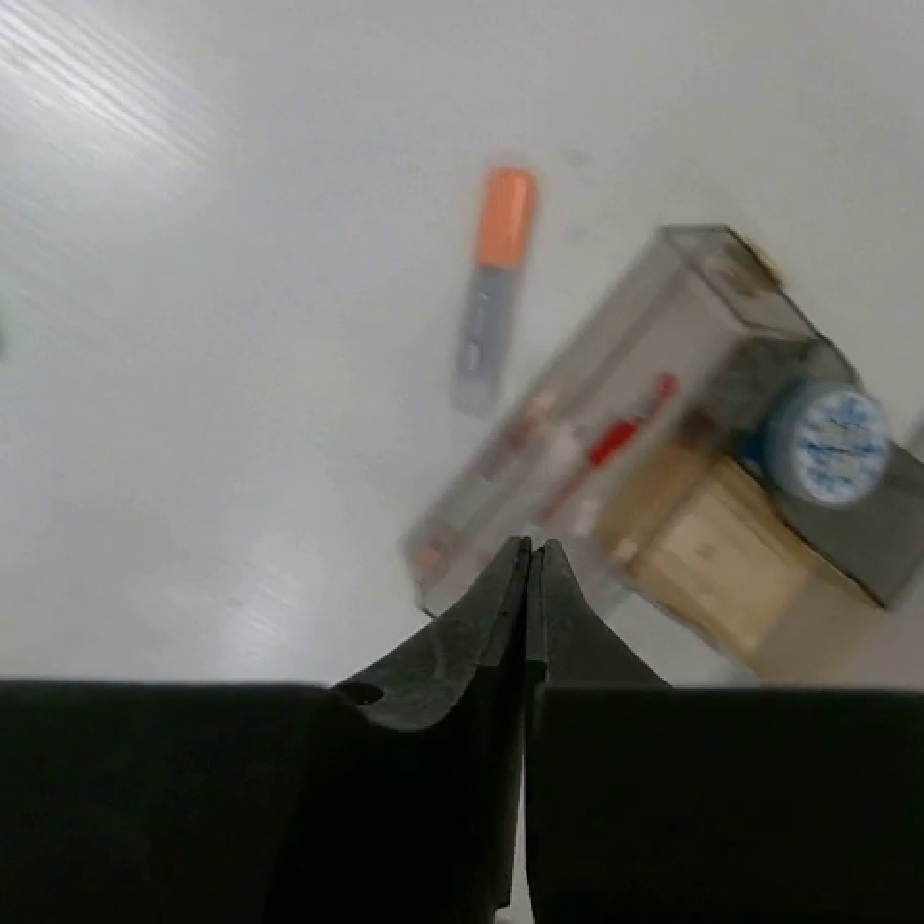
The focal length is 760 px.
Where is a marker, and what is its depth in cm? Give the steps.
Position in the image: (509, 187)
Edge pixels: (473, 412), (514, 169)
Apparent size = √((514 − 473)² + (412 − 169)²) = 246 px
Real size ≈ 12.1 cm
Distance from the camera = focal length × real size / apparent size = 760 × 12.1 / 246 = 37.4 cm
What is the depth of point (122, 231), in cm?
31.6
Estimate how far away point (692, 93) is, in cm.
38.7
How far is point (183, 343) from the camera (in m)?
0.337
